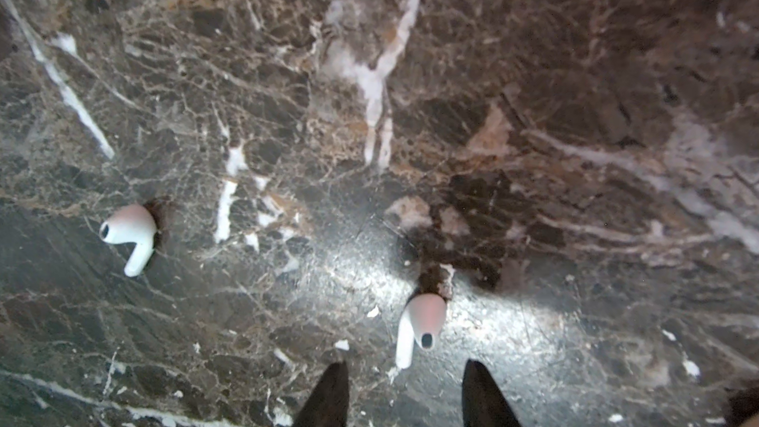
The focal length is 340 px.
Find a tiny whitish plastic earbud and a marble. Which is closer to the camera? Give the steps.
Tiny whitish plastic earbud: at (128, 226), depth ≈ 12.9 cm
Marble: at (531, 97), depth ≈ 9.8 cm
Comparison: 9.8 < 12.9
Closer to the camera: marble
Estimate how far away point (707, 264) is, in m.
0.098
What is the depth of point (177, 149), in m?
0.129
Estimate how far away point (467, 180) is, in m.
0.108
